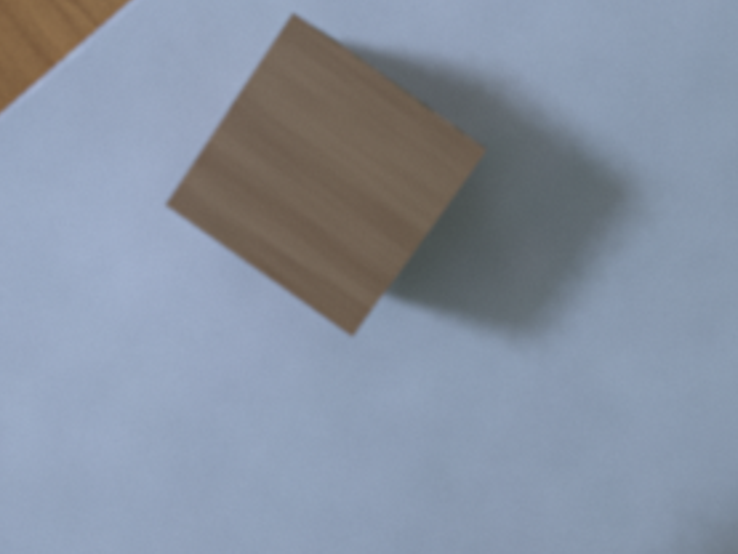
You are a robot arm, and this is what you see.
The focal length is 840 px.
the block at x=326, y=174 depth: 146 millimetres.
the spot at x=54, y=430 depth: 206 millimetres.
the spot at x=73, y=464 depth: 207 millimetres.
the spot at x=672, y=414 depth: 185 millimetres.
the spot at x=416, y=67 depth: 180 millimetres.
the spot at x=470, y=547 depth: 197 millimetres.
